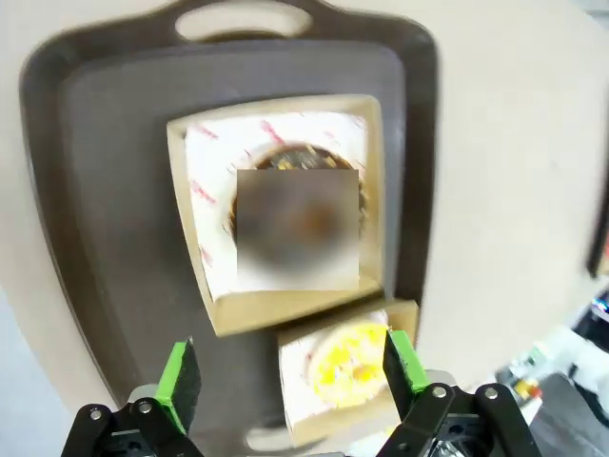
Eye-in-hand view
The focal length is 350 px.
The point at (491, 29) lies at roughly 264 mm from the camera.
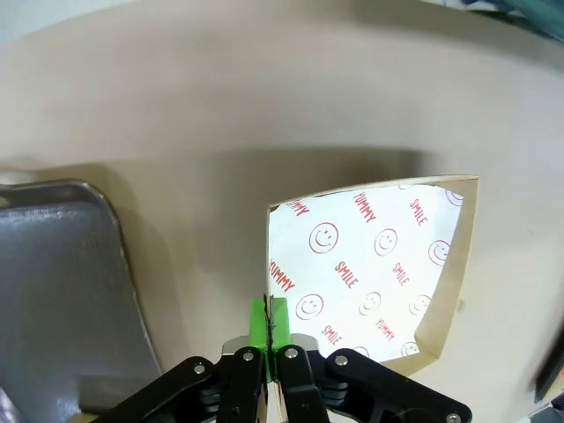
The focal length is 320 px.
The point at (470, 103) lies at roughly 186 mm from the camera.
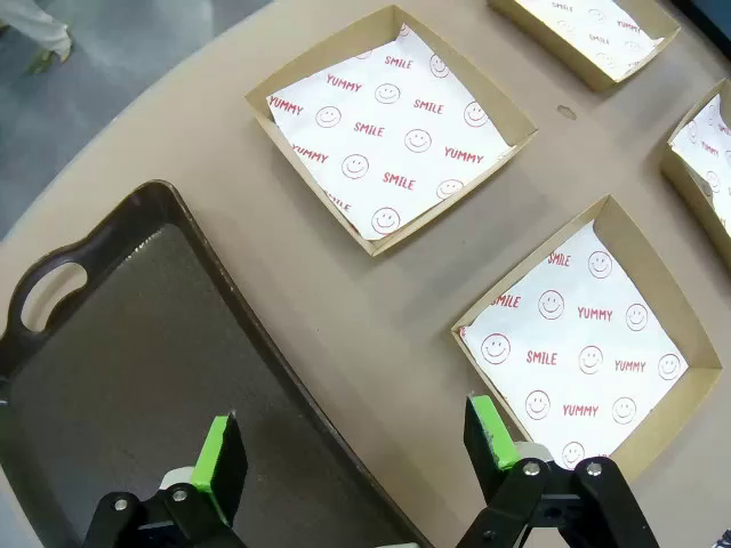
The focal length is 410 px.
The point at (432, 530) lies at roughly 219 mm from the camera.
